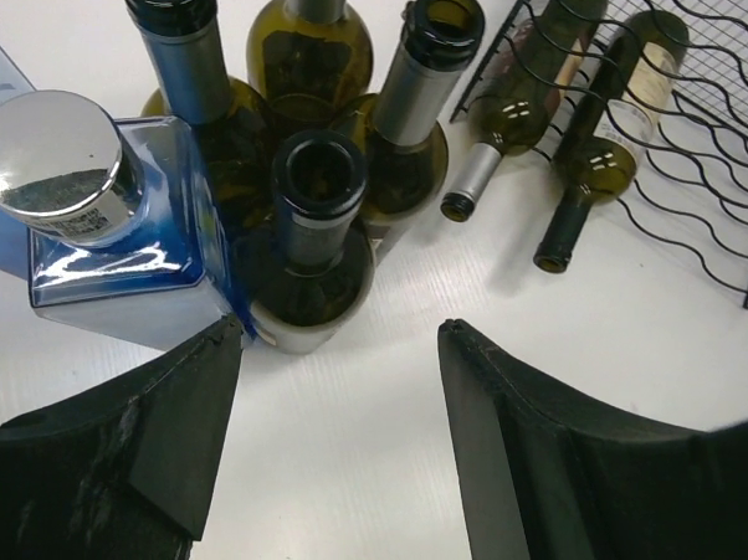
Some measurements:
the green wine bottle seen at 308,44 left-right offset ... left by 2.2 cm
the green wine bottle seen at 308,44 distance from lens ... 24.7 cm
